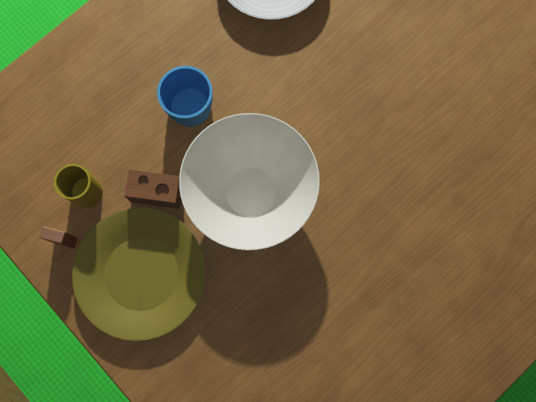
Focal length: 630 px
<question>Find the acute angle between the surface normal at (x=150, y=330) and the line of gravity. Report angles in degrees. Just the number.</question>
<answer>27</answer>
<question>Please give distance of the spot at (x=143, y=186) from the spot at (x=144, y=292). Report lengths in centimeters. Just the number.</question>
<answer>13.7</answer>
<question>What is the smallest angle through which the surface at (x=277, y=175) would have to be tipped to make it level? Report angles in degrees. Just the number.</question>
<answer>51</answer>
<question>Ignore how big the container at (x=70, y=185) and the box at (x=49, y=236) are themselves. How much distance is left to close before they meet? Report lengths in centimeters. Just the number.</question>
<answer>3.9</answer>
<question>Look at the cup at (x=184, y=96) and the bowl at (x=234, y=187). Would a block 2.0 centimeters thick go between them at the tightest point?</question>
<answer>Yes</answer>
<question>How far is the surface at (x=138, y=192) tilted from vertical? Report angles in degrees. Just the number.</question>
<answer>90</answer>
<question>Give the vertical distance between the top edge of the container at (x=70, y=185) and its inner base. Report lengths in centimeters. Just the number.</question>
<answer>6.2</answer>
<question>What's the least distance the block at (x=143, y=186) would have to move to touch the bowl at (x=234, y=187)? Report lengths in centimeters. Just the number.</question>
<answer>2.3</answer>
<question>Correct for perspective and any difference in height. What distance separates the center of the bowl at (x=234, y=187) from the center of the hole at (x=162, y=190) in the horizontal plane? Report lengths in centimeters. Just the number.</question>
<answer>11.2</answer>
